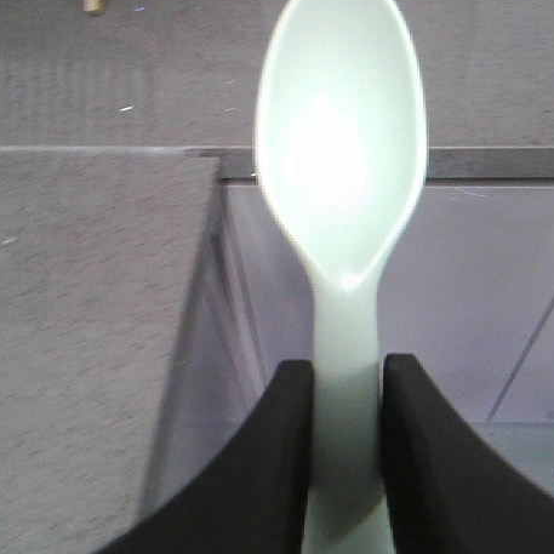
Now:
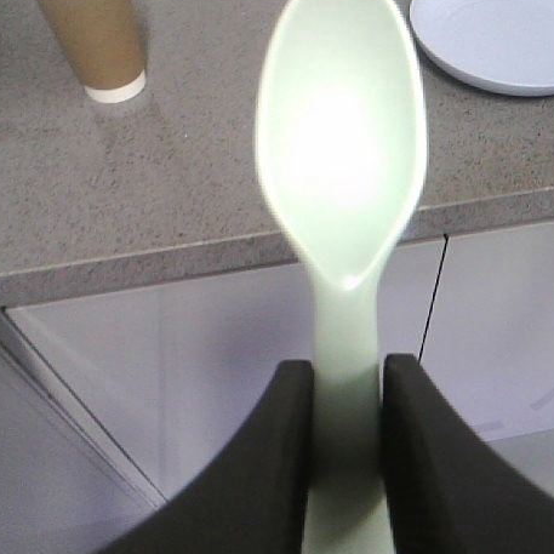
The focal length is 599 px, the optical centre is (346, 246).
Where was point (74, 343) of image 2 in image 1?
[267, 226]
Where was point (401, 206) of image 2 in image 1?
moved
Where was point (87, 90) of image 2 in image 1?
hidden
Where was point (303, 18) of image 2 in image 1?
moved
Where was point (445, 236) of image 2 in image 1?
out of view
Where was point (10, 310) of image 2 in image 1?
[232, 183]
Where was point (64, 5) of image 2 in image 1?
out of view
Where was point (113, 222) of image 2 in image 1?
hidden
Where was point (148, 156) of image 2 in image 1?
hidden
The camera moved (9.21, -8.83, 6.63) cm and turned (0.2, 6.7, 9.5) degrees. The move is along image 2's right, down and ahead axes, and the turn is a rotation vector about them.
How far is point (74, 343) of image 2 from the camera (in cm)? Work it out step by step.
In image 1: (267, 226)
Lens distortion: small
With the camera's turn undone = (267, 226) rotated by (-0.2, -6.7, -9.5) degrees = (192, 247)
Parallax in x = 192 − 74 = 118 px
Pixels from centre = 192 − 346 = -154 px
Depth = (focal length × move right − pixels from centre × move ahead) / parallax = (599 × 9.21 − (-154) × 6.63) / 118 = (5516.79 − (-1021.02)) / 118 = 6537.81 / 118 = 55.4 cm
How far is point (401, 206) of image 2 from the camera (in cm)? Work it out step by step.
In image 1: it moved, so can't triangulate
Depth by eye ≈ 11.7 cm
